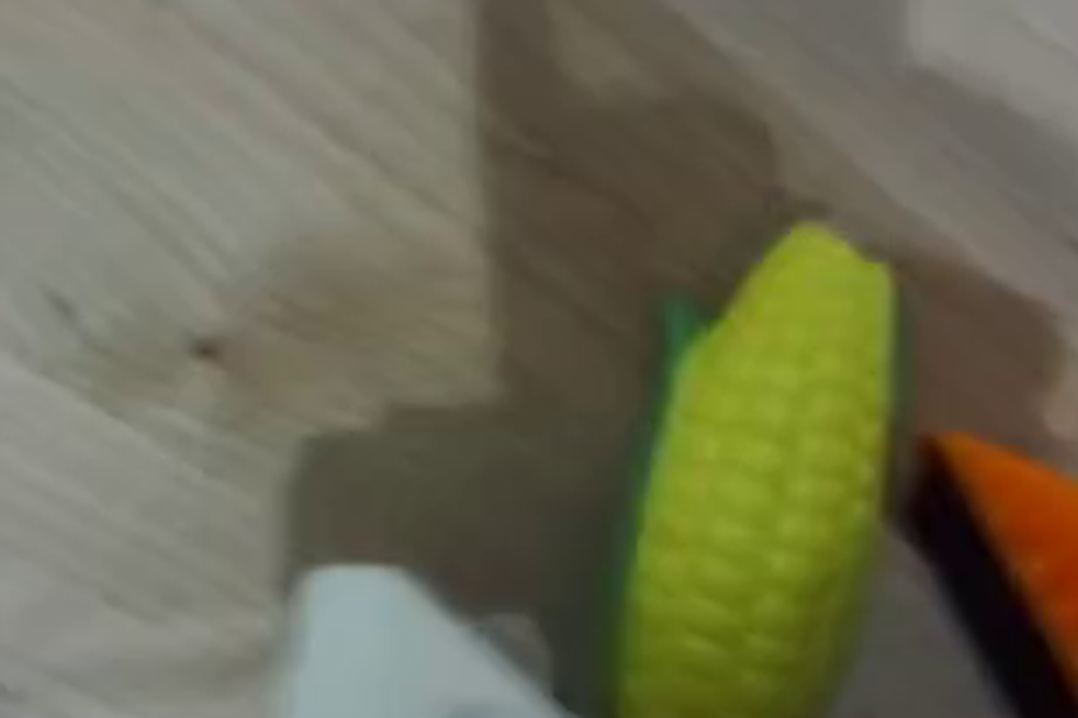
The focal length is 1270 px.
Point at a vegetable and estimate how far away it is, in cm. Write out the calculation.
Location: (754, 516)
Edges: (643, 495), (870, 552)
Apparent size = √((870 − 643)² + (552 − 495)²) = 234 px
Real size ≈ 3.2 cm
Distance = focal length × real size ÷ apparent size = 1270 × 3.2 ÷ 234 = 17.4 cm
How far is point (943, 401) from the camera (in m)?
0.196
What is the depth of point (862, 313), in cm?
16.8
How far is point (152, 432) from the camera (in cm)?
18.5
